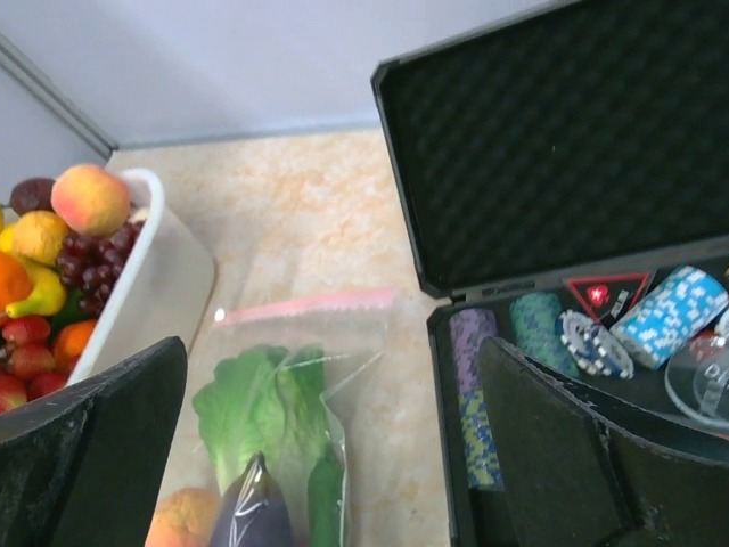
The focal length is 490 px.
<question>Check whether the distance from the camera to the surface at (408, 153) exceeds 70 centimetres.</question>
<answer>no</answer>
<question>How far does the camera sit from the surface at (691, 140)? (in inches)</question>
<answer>15.3 inches.</answer>
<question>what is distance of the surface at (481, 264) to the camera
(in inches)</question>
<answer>It's about 17.3 inches away.</answer>
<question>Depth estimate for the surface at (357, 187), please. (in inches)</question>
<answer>Estimated at 24.4 inches.</answer>
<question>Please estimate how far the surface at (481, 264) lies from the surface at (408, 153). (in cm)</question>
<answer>Best guess: 11.8 centimetres.</answer>
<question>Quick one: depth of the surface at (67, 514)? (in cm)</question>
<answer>It's 8.1 centimetres away.</answer>
